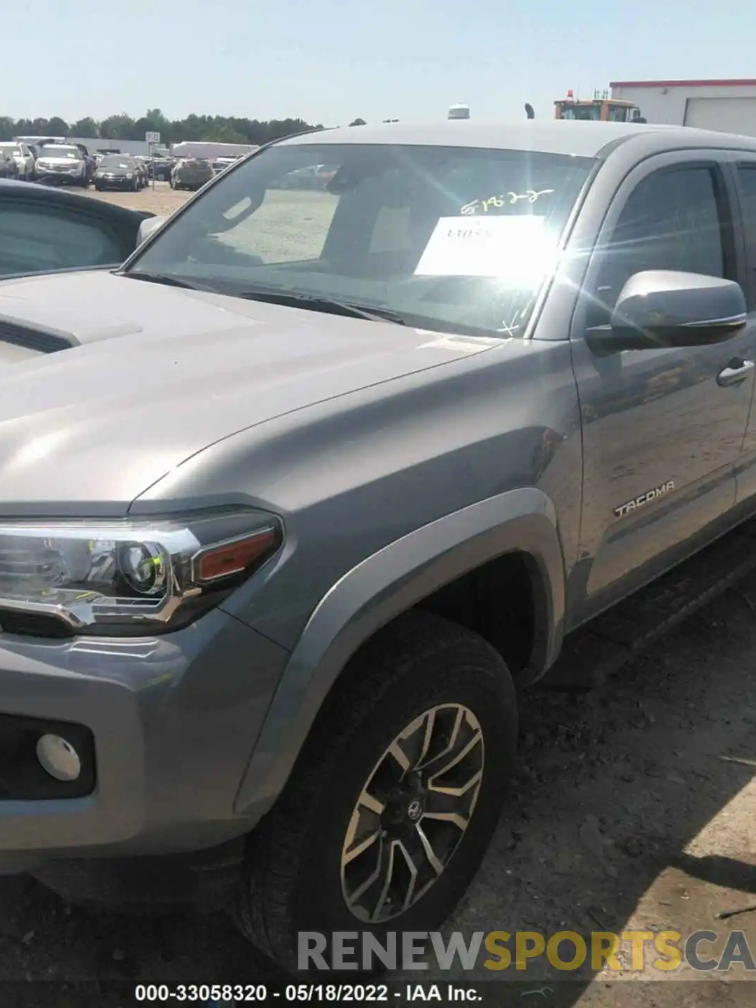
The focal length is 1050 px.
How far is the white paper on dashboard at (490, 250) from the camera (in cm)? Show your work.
Edge pixels: (425, 246), (549, 246)
True size ≈ 34.0 cm
Size in the image = 549 − 425 = 124 px
Distance from the camera = focal length × true size ÷ size in the image = 1050 × 34.0 ÷ 124 = 287.9 cm
